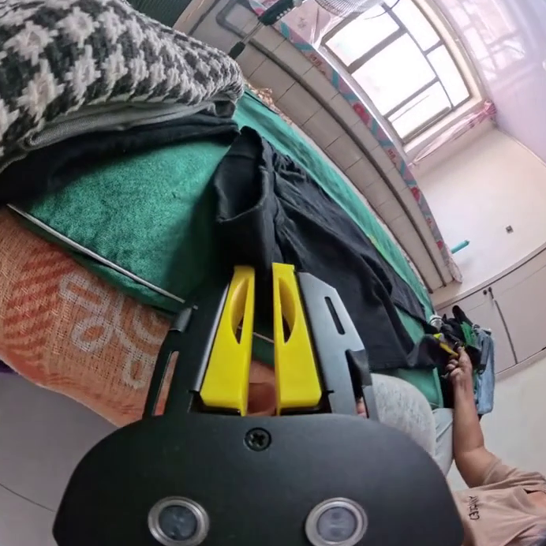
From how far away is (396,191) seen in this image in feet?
6.550

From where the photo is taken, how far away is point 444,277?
301.4cm

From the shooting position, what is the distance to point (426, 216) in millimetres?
2185

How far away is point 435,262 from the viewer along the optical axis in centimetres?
278.2

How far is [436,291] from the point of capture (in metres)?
3.162

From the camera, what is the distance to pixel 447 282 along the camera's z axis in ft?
10.090

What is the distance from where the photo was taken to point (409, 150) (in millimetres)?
3610
